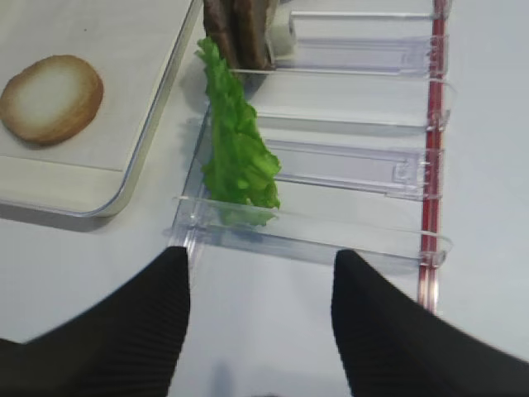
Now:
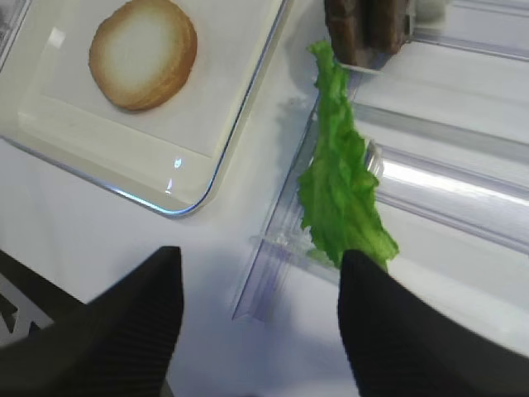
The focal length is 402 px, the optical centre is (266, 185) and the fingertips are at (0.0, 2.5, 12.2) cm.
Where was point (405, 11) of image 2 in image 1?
[263, 38]
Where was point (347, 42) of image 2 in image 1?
[225, 52]
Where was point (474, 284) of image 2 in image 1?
[350, 222]
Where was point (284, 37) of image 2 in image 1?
[178, 79]
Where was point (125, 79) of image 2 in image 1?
[34, 117]
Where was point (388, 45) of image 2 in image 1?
[254, 55]
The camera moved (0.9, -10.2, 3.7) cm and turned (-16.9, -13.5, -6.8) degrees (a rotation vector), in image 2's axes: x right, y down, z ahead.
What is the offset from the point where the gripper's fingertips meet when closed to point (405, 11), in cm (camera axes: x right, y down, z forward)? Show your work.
Same point in image 1: (263, 38)
Lens distortion: small
Corrected for the turn = (263, 38) rotated by (16.9, 13.5, 6.8) degrees = (398, -120)
Parallax in y = -120 - 11 = -131 px
Pixels from centre = -120 - 185 = -305 px
Depth = (focal length * move down - pixels from centre * move ahead) / parallax = (402 * (-10.2) - (-305) * 3.7) / (-131) = (-4100.4 - (-1128.5)) / (-131) = -2971.9 / (-131) = 22.7 cm
Right of the camera ≈ 7.7 cm
Down from the camera ≈ -9.7 cm
Offset = (right, down, depth) - fingertips = (7.7, -9.7, 22.7) - (0.0, 2.5, 12.2) = (7.7, -12.2, 10.5) cm
Would closing now pinch that exact spot? no
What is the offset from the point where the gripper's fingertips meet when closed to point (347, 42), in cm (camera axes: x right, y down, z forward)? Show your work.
Same point in image 1: (225, 52)
Lens distortion: small
Corrected for the turn = (225, 52) rotated by (16.9, 13.5, 6.8) degrees = (349, -100)
Parallax in y = -100 - 42 = -142 px
Pixels from centre = -100 - 185 = -285 px
Depth = (focal length * move down - pixels from centre * move ahead) / parallax = (402 * (-10.2) - (-285) * 3.7) / (-142) = (-4100.4 - (-1054.5)) / (-142) = -3045.9 / (-142) = 21.4 cm
Right of the camera = (x - centre x) * depth / focal length = (347 - 266) * 21.4 / 402 = 4.3 cm
Down from the camera = (y - centre y) * depth / focal length = (42 - 185) * 21.4 / 402 = -7.6 cm
Offset = (right, down, depth) - fingertips = (4.3, -7.6, 21.4) - (0.0, 2.5, 12.2) = (4.3, -10.1, 9.2) cm
Would closing now pinch that exact spot? no
